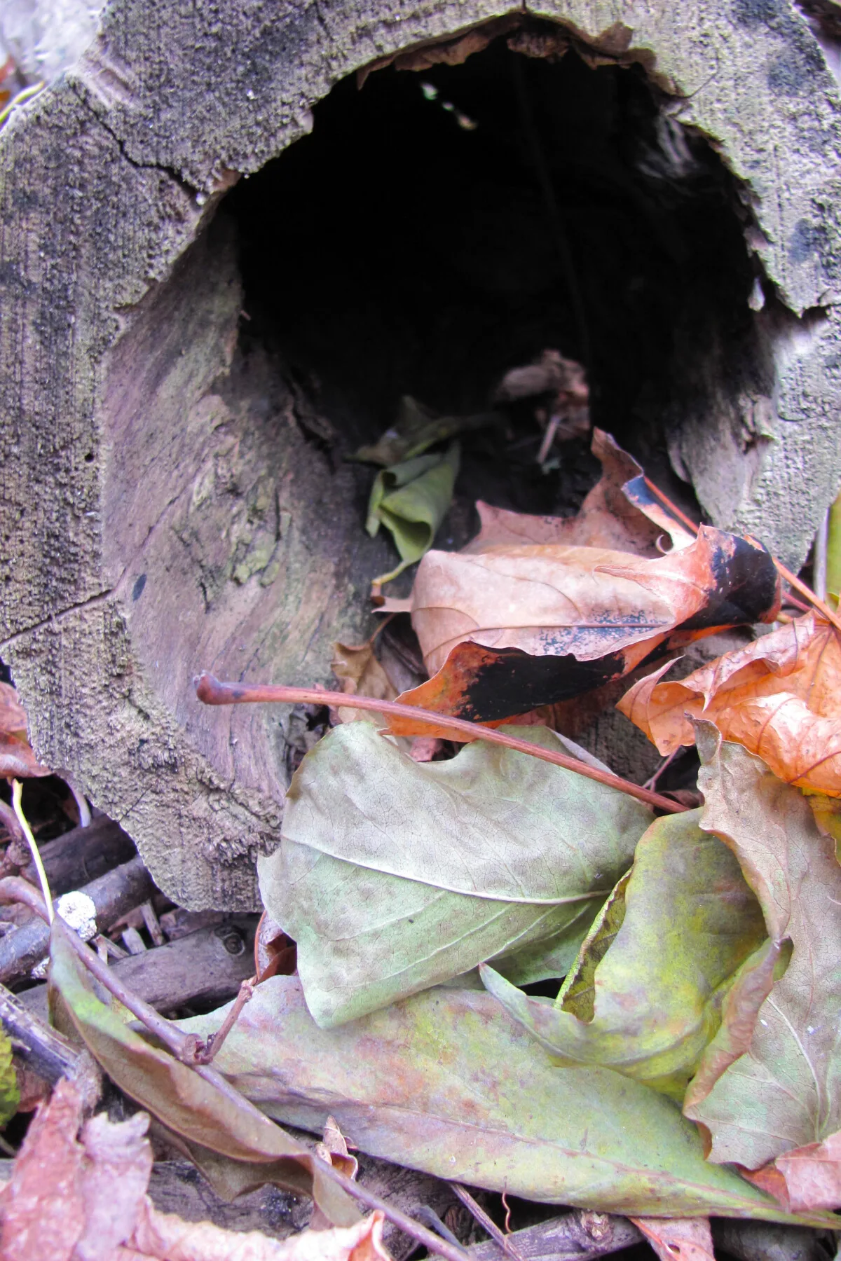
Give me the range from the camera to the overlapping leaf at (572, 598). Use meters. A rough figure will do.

around 0.27 meters

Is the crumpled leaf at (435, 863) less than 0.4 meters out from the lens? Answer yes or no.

yes

